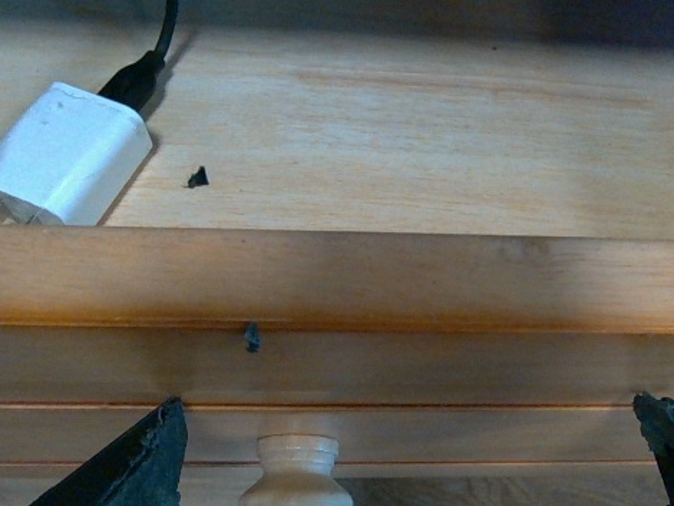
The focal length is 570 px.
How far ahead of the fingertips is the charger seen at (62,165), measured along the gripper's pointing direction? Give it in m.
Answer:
about 0.093 meters
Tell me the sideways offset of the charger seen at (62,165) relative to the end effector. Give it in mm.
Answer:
100 millimeters to the left
